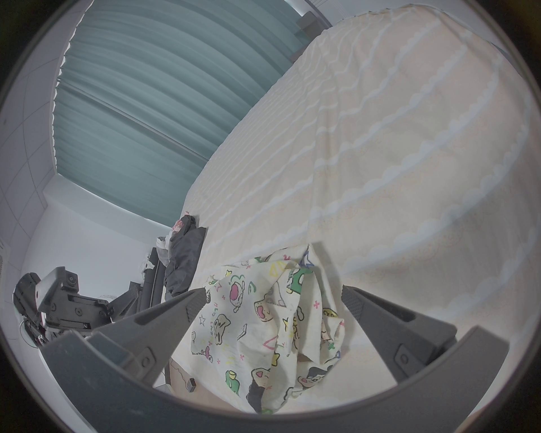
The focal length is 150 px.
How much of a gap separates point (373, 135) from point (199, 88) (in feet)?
4.983

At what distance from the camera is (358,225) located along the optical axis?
15.3cm

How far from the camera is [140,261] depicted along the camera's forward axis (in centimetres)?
186.4

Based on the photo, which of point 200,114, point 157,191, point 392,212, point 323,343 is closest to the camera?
point 323,343

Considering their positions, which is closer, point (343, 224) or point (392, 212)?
point (392, 212)

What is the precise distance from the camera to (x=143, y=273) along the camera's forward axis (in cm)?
180.8

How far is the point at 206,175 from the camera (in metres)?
1.029

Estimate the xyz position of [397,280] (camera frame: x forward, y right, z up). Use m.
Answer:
(0.103, 0.119, -0.060)

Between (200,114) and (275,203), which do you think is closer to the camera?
(275,203)

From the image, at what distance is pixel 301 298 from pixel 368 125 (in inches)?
10.06

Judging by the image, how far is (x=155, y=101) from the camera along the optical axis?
93.2cm

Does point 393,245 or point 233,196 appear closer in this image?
point 393,245

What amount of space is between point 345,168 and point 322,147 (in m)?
0.072

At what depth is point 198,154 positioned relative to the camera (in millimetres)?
1474

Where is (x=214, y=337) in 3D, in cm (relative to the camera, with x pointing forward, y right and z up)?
(18.4, -8.9, -19.2)

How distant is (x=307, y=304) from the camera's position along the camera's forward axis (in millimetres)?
130

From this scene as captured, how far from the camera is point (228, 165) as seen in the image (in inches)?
25.83

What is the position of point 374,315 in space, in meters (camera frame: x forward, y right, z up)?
(0.054, 0.051, -0.049)

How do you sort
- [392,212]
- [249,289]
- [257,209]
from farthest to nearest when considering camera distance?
[257,209], [249,289], [392,212]

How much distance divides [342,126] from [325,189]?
0.125m

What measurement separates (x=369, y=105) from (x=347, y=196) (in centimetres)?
17.5

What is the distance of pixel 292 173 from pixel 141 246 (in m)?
2.772

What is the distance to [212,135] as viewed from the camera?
4.440 feet
